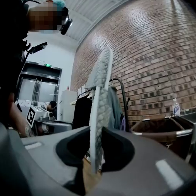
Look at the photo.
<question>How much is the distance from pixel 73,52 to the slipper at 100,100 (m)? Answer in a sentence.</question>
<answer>The 3D distance between pixel 73,52 and the slipper at 100,100 comes to 4.58 m.</answer>
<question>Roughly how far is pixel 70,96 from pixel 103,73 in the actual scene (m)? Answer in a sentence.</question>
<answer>distance from pixel 70,96 to pixel 103,73 is roughly 1.89 m</answer>
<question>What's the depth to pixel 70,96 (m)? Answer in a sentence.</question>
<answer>From the lens, pixel 70,96 is about 1.78 m away.</answer>
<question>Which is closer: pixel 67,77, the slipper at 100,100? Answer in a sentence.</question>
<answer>Out of pixel 67,77 and the slipper at 100,100, closest to the camera is the slipper at 100,100.</answer>
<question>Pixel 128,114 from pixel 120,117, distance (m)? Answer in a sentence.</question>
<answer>As the crow flies, pixel 128,114 to pixel 120,117 is 0.24 m.</answer>
